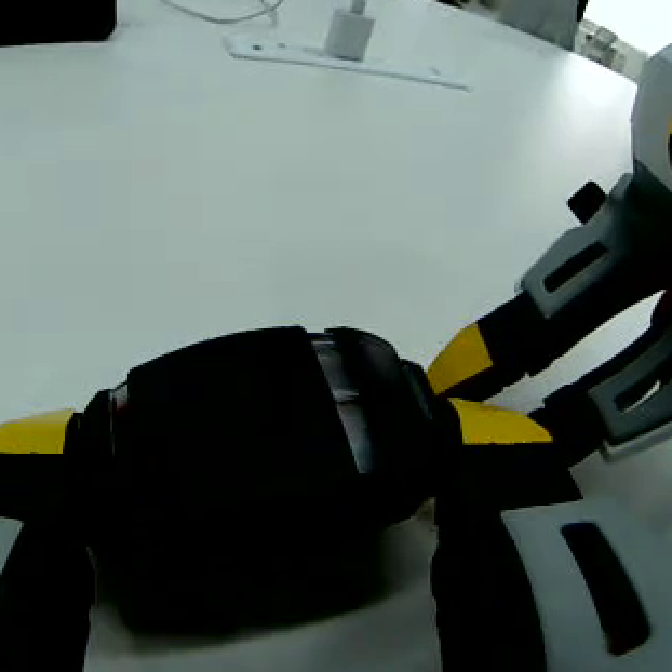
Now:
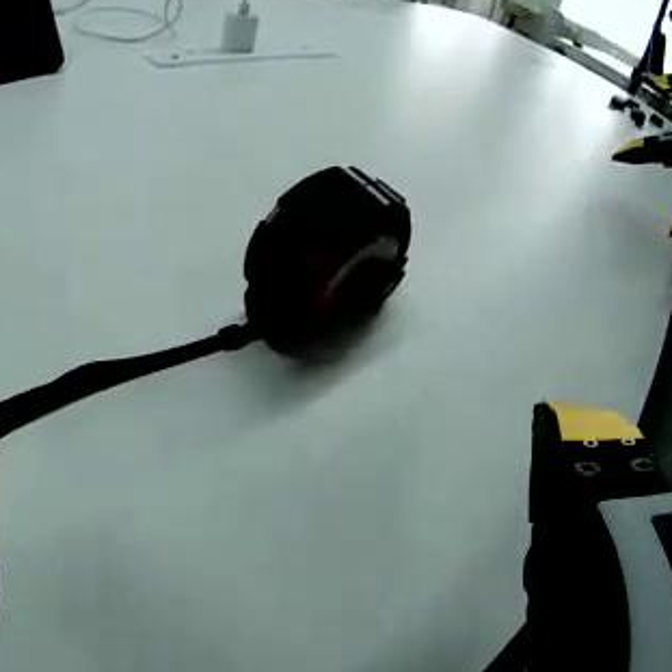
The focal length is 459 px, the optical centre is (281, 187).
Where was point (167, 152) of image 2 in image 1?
[173, 169]
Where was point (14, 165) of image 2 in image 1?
out of view
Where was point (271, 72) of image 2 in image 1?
[379, 89]
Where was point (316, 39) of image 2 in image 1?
[449, 65]
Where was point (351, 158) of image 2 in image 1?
[439, 237]
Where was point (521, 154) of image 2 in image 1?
hidden
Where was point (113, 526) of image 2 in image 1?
out of view
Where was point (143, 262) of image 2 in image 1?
[38, 331]
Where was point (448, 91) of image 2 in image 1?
[592, 162]
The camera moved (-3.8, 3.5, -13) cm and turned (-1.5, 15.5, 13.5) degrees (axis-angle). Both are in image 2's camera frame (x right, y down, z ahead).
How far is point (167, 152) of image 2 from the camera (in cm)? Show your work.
Same point in image 1: (173, 169)
Lens distortion: small
Without the rotation = (173, 169) rotated by (1.5, -15.5, -13.5) degrees = (27, 199)
Disparity in x = 27 − 167 = -140 px
Pixels from centre = 27 − 281 = -254 px
Depth = (focal length × move right − pixels from centre × move ahead) ÷ disparity = (459 × (-3.8) − (-254) × (-13)) ÷ (-140) = (-1744.2 − 3302) ÷ (-140) = -5046.2 ÷ (-140) = 36.0 cm
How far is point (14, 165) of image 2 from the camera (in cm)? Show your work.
Same point in image 1: out of view, so can't triangulate
Depth ≈ 30.8 cm
